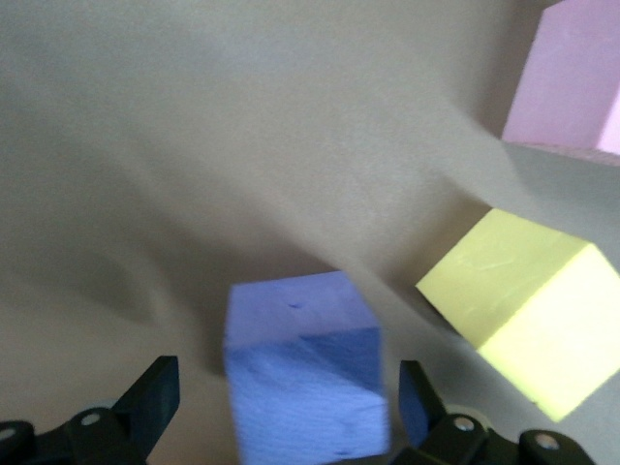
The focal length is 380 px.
**Question:** Which way and how far, horizontally and vertically, to line the fingers up with the purple block at [302, 344], in centimeters? Reply in plain English.
**Answer:** Shift 0.7 cm right and 2.5 cm up.

**Question:** Gripper needs to go left or right to reach the mauve-pink block at [565, 111]? Reply in plain English.
**Answer:** Right!

**Question:** How big a vertical shift, in the tool frame, aims the gripper at the mauve-pink block at [565, 111], in centimeters? Reply in plain English.
**Answer:** Target offset 11.4 cm up.

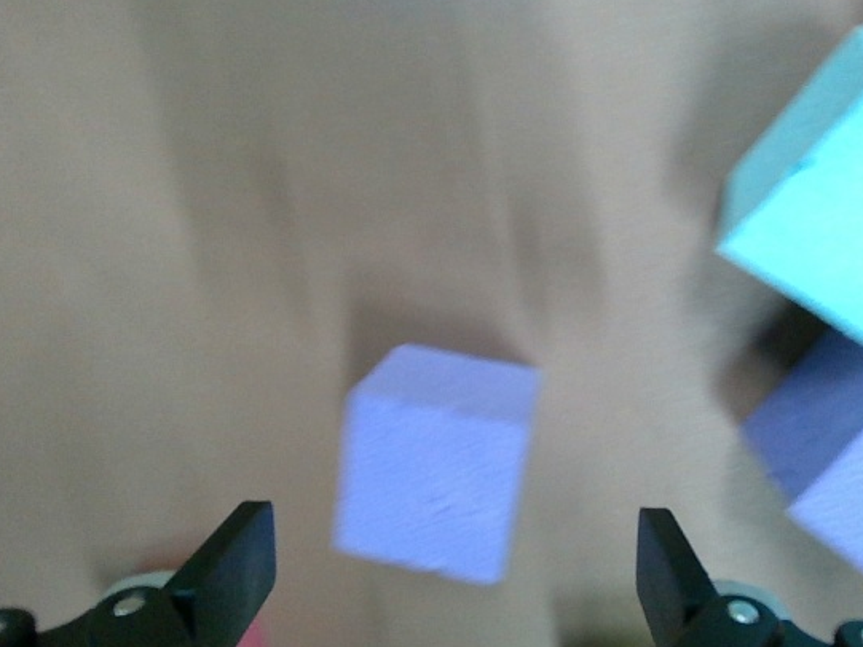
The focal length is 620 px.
**Question:** Which way and how far, horizontally and vertically, to line the fingers up with the light blue block at [862, 209], in centimeters? Reply in plain English.
**Answer:** Shift 11.0 cm right and 8.8 cm up.

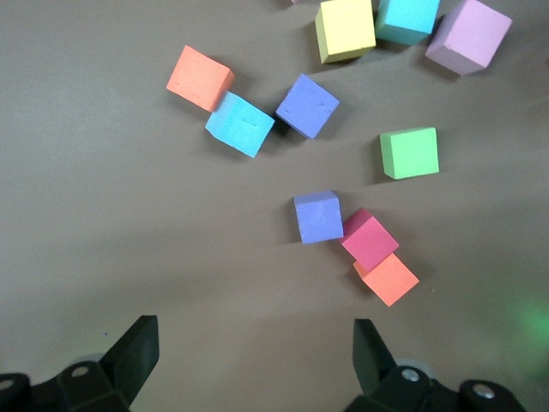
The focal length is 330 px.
**Question:** Which way and how far, horizontally and vertically, to line the fingers up with the purple cube at [307, 106], in centimeters? Reply in plain English.
**Answer:** Shift 4.9 cm right and 17.0 cm up.

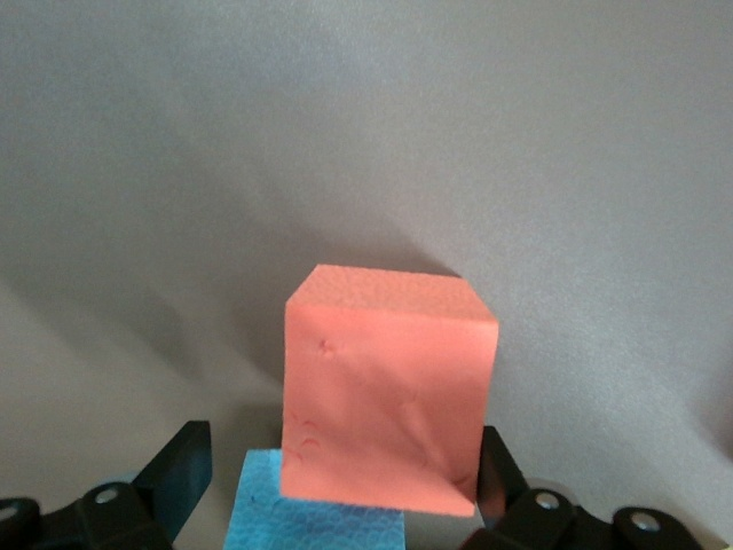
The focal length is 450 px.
**Question:** Which way and how far, horizontally and vertically, to line the fingers up with the light blue block at [268, 520], in centimeters? Reply in plain English.
**Answer:** Shift 2.3 cm left and 1.5 cm down.

